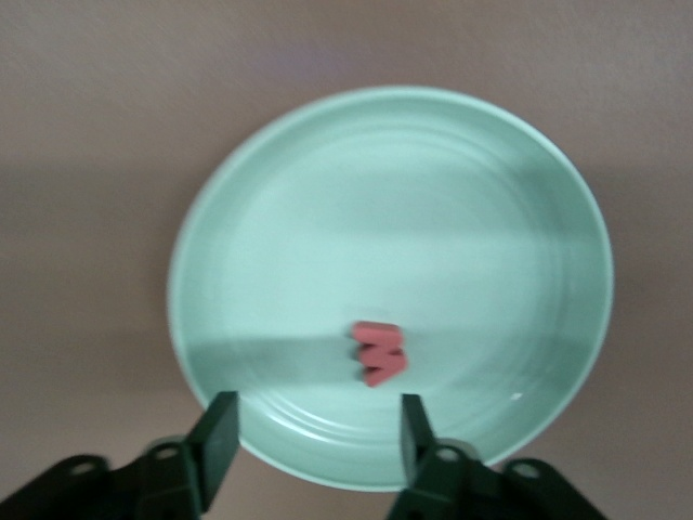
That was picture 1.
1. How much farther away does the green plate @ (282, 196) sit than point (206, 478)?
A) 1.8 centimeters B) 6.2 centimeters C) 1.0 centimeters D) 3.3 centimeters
B
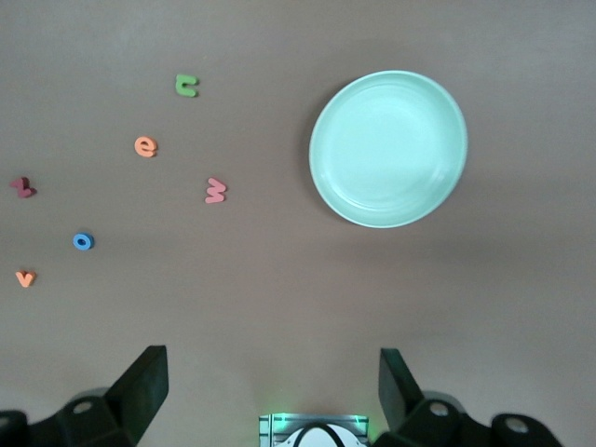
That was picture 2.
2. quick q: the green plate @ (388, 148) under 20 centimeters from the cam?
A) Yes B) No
B
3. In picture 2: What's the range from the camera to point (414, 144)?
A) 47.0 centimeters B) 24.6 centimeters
A
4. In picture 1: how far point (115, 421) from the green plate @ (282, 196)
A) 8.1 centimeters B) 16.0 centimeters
B
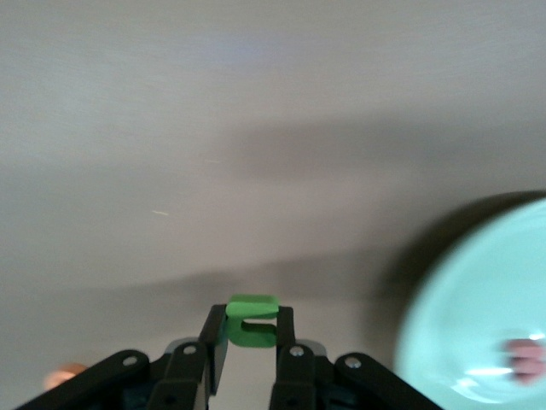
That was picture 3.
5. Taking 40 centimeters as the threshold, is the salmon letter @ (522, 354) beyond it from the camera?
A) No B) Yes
A
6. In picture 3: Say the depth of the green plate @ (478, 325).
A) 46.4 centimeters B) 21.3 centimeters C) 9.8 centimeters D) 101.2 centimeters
B
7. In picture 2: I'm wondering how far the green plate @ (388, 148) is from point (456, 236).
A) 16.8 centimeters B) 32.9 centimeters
A
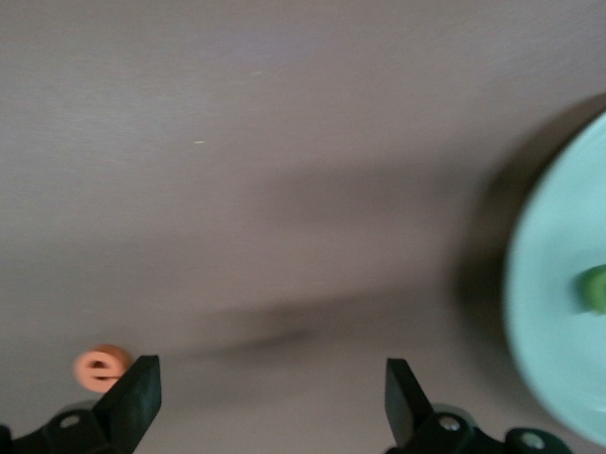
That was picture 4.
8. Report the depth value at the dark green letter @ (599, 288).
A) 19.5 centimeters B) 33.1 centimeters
A
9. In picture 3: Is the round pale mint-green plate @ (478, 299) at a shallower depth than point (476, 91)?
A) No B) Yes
A
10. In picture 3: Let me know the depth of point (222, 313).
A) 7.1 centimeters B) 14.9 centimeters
B
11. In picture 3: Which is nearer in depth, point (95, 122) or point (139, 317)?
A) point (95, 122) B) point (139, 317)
A
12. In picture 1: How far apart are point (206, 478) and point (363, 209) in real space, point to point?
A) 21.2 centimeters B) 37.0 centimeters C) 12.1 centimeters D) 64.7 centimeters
C
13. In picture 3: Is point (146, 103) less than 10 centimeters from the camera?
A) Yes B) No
B
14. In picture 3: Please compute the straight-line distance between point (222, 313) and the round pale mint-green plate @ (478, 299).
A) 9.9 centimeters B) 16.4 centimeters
B
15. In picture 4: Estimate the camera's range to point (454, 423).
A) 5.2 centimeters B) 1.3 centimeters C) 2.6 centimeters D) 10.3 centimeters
D
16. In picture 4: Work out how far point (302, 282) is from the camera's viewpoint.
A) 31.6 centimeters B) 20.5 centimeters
B
